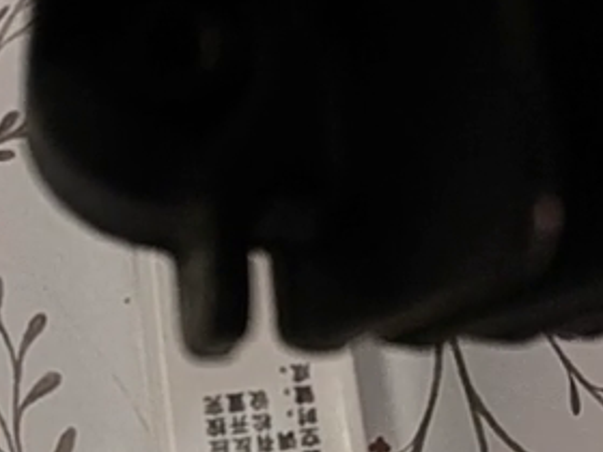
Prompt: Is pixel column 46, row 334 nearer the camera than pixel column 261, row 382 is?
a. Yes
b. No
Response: b.

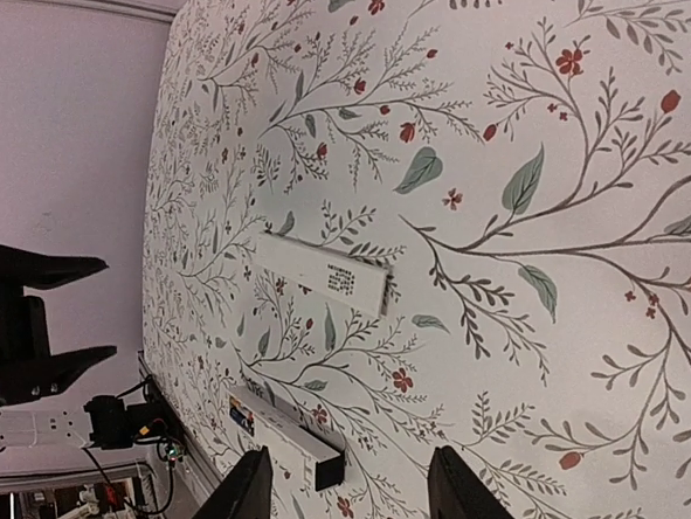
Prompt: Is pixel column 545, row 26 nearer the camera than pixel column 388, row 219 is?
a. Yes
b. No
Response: a.

